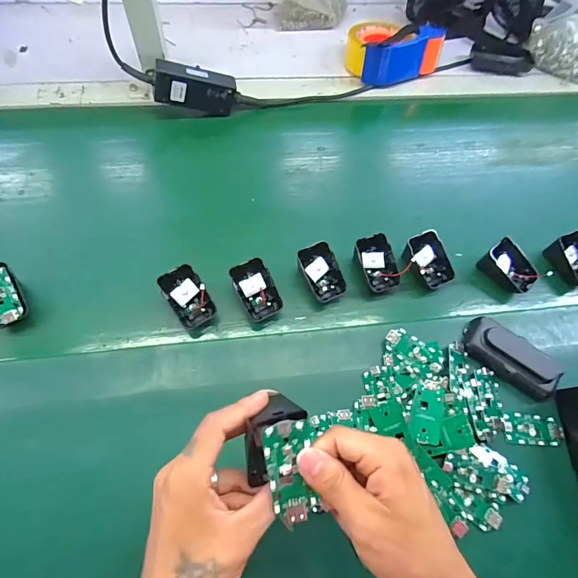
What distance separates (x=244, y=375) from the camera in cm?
41.6

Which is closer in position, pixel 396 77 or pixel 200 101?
pixel 200 101

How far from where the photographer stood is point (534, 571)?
364mm

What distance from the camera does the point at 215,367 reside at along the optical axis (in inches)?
16.45

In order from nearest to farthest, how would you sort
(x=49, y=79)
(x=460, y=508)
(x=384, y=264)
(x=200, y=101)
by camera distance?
(x=460, y=508) → (x=384, y=264) → (x=200, y=101) → (x=49, y=79)

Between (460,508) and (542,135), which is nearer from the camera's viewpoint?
(460,508)

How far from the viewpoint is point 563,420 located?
426 millimetres

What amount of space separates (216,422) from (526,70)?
808 mm

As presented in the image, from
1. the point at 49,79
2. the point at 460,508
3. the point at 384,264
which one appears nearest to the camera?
the point at 460,508

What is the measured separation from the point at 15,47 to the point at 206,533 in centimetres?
82.7

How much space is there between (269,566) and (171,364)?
0.218m

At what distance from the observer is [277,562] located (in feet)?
1.198

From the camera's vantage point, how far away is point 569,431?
1.371 ft

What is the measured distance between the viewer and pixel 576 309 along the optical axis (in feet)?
1.582

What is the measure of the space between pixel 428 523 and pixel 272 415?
11.7cm

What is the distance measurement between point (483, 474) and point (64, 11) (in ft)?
3.180

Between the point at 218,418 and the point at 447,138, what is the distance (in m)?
0.574

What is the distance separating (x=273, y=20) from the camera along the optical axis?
2.422ft

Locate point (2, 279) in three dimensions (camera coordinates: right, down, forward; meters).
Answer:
(-0.319, -0.011, 0.427)

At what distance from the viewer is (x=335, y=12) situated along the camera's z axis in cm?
71.8

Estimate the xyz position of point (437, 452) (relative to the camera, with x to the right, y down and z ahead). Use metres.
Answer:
(0.152, 0.167, 0.392)

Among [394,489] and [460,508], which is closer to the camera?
[394,489]

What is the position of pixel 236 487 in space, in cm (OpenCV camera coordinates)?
(-4.0, 15.1, 29.0)
